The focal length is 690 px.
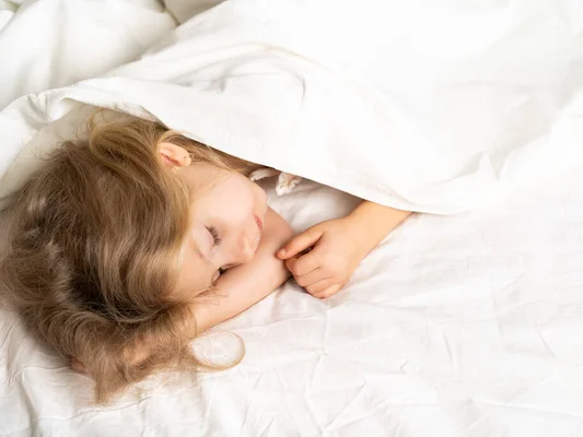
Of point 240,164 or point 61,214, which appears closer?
point 61,214

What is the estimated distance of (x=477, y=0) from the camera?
1.11m

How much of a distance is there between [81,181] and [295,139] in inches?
11.1

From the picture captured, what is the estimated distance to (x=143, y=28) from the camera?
1.15 metres

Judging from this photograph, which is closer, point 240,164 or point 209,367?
point 209,367

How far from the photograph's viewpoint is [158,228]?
81 centimetres

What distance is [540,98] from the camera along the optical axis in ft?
3.30

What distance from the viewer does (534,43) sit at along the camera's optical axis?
1099mm

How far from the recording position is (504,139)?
0.99 m

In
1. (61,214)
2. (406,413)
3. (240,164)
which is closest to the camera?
(406,413)

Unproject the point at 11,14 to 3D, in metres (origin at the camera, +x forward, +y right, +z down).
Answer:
(1.12, -0.45, -0.33)

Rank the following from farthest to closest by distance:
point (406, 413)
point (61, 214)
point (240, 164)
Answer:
point (240, 164) → point (61, 214) → point (406, 413)

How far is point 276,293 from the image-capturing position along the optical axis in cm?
93

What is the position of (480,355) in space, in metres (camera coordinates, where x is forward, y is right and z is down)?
(0.75, 0.21, 0.15)

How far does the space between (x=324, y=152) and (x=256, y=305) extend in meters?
0.23

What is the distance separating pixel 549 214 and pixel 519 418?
32cm

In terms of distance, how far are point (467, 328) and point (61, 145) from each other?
1.94ft

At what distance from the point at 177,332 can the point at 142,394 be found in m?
0.08

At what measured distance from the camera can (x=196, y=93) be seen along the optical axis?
0.92m

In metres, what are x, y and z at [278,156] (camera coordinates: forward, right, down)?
(0.92, -0.02, -0.08)

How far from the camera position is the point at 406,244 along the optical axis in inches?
36.5

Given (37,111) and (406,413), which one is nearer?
(406,413)

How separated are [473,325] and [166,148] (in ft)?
1.47
